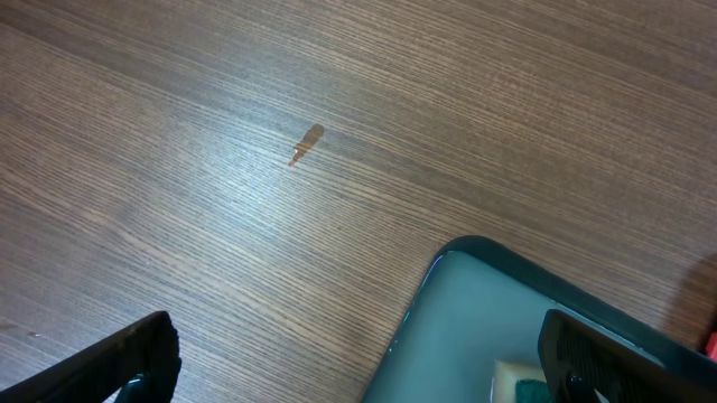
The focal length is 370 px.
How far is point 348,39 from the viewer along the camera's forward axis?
267mm

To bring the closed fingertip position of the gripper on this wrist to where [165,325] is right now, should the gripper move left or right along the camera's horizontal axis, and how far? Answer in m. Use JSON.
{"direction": "left", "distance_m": 0.048}

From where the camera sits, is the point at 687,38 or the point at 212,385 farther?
the point at 687,38

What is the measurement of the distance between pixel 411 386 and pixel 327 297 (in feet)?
0.256

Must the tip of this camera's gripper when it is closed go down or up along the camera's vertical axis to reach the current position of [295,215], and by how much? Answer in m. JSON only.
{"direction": "up", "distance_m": 0.025}

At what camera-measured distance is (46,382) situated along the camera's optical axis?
0.061 m

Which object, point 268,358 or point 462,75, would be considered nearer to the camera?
point 268,358

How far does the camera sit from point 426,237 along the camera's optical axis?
0.247 m

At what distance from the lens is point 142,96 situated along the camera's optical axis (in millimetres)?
261

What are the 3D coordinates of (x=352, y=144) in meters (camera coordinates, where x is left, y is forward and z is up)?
(0.005, 0.256, 0.040)

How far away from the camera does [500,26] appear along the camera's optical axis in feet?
0.881

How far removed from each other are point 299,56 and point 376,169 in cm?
10.1

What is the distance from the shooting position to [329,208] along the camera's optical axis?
250 mm

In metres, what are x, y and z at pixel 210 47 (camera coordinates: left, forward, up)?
(0.110, 0.266, 0.114)

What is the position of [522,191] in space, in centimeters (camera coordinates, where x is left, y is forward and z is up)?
(-11.3, 25.1, 0.7)

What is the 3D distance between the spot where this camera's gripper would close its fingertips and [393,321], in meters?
0.153

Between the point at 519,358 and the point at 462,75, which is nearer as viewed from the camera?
the point at 519,358

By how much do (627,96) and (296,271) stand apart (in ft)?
0.877

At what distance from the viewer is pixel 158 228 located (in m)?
0.248

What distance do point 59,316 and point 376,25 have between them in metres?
0.299

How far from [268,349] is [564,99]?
27.0cm

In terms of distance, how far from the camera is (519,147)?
0.256 metres

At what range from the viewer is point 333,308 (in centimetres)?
24.1

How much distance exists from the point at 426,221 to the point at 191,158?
0.170 meters

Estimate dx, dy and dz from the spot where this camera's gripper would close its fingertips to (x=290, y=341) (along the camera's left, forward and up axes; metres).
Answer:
(0.044, 0.143, -0.058)
